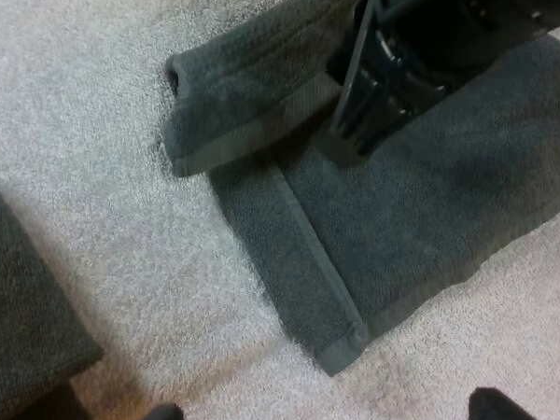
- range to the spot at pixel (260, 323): 12.4 in
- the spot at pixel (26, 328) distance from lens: 9.1 in
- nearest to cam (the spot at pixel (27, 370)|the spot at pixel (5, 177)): the spot at pixel (27, 370)
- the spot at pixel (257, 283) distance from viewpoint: 12.5 in
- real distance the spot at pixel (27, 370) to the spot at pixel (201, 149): 5.3 in
